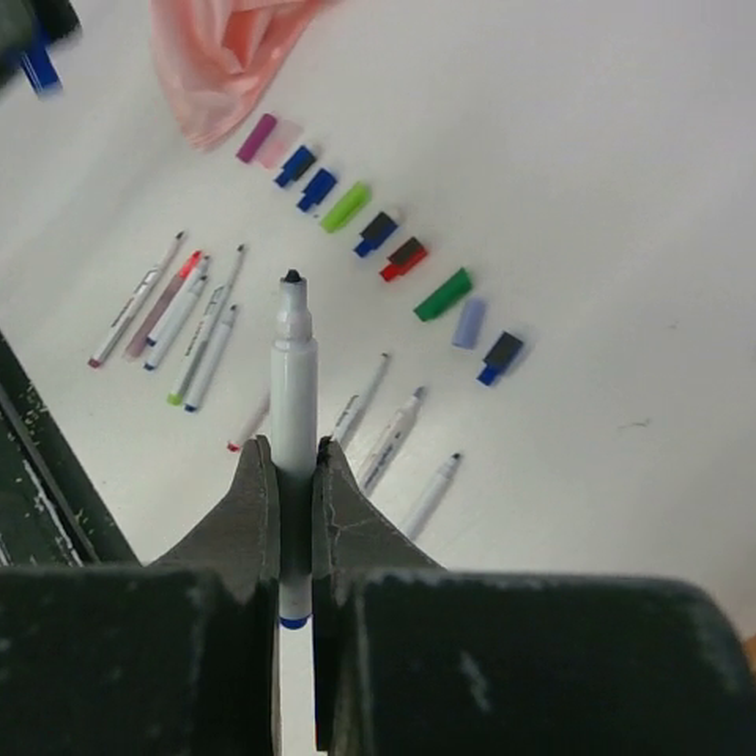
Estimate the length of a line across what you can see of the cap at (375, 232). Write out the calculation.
Real span ≈ 3.4 cm
Opposite edges: (355, 253), (391, 217)
Apparent span = sqrt((391 - 355)^2 + (253 - 217)^2) = 51 px
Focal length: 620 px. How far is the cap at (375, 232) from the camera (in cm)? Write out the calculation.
Depth = focal length * real span / apparent span = 620 * 3.4 / 51 = 41.3 cm
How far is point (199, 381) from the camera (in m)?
0.46
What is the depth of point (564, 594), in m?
0.03
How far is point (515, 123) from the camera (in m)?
0.40
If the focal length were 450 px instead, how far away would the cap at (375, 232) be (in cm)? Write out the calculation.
Depth = focal length * real span / apparent span = 450 * 3.4 / 51 = 30.0 cm
